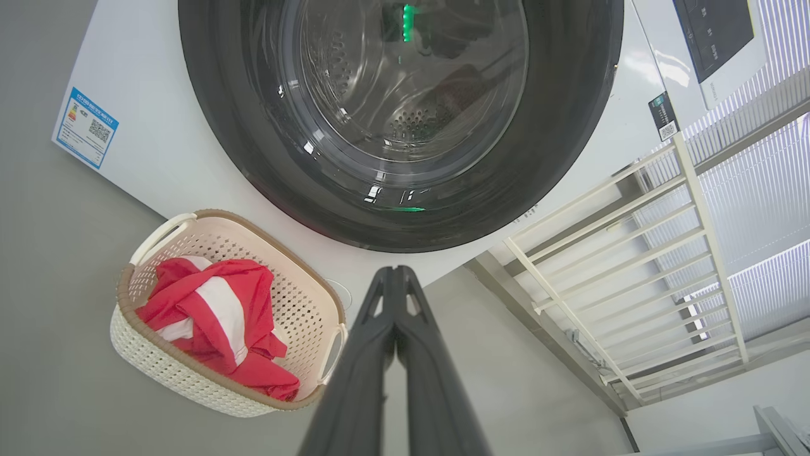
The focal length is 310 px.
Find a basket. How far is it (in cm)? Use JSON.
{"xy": [209, 233], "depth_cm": 48.4}
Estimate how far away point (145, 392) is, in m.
0.39
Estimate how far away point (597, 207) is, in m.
1.59
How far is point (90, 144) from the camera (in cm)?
44.9
